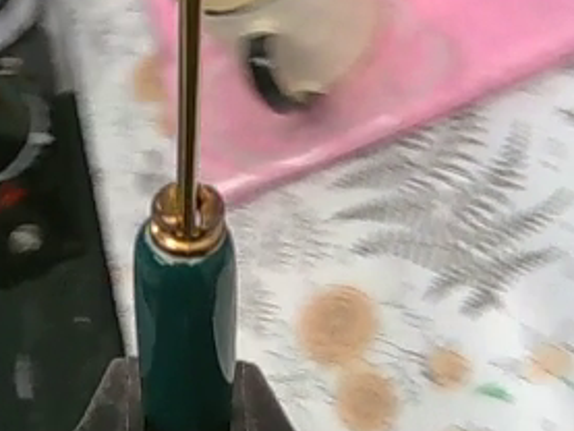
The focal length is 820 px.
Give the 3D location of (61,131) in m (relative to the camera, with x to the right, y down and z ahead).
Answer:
(-0.149, -0.055, 0.530)

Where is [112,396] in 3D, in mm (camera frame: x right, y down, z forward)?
(-26, 27, 120)

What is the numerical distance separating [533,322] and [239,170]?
6.69 inches

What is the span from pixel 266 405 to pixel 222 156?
1.109ft

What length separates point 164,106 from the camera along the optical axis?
501 mm

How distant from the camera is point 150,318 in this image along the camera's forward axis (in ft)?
0.335

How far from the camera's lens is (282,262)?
1.384 ft

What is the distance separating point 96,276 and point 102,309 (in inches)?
0.87

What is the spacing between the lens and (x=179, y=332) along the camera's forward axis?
10.2 centimetres

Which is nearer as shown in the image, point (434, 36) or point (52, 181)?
point (434, 36)

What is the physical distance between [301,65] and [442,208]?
101 mm

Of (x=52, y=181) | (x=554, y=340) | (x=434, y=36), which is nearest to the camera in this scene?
(x=554, y=340)

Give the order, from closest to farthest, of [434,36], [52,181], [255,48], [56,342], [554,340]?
[554,340] → [255,48] → [434,36] → [56,342] → [52,181]

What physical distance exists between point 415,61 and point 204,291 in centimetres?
34.7

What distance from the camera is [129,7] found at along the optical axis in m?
0.554

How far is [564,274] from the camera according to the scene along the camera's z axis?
1.186 feet

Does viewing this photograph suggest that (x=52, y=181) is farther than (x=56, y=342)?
Yes

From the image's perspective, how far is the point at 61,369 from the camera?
0.452m

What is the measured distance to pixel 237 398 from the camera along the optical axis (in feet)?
0.398

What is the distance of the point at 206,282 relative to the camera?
0.098 meters

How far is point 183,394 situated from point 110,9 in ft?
1.626

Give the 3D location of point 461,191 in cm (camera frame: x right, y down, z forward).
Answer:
(8.1, -1.1, 39.8)

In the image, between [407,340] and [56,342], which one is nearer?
[407,340]
